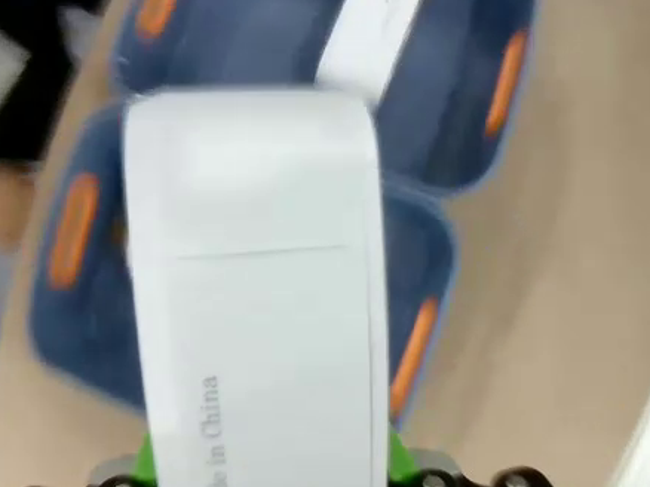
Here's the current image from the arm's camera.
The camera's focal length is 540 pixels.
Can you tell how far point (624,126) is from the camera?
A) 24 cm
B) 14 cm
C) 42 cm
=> C) 42 cm
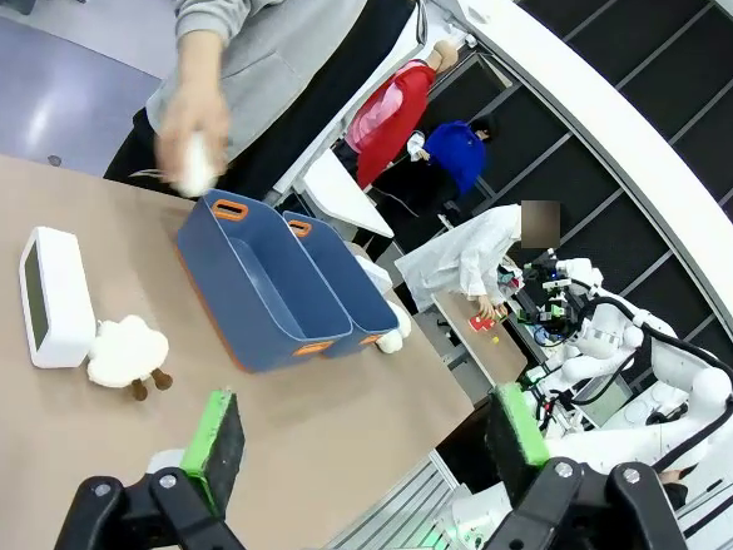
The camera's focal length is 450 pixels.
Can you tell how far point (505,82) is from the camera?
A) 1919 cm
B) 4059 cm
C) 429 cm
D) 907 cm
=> C) 429 cm
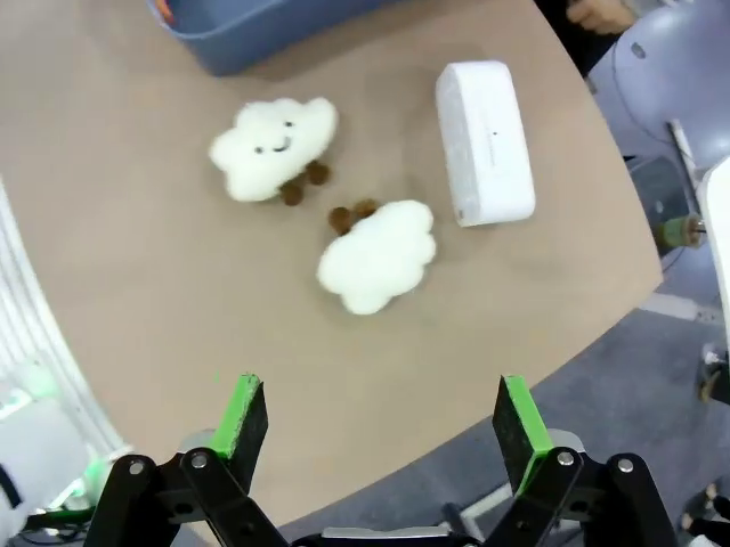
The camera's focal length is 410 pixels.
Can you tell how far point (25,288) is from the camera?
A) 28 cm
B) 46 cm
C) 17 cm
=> B) 46 cm
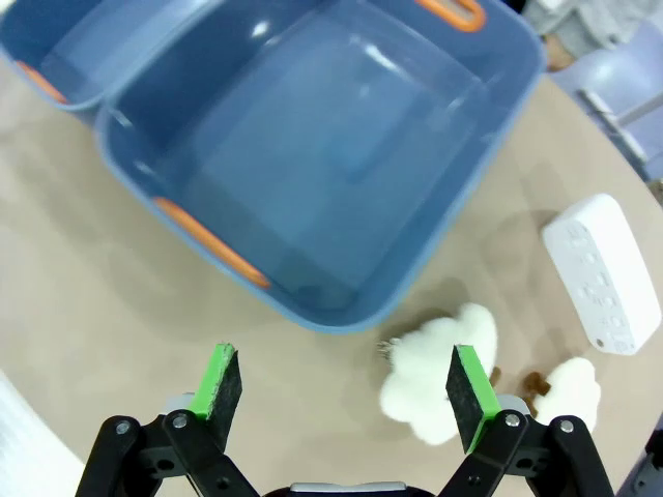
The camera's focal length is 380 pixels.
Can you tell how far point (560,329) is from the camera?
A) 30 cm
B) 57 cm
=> A) 30 cm
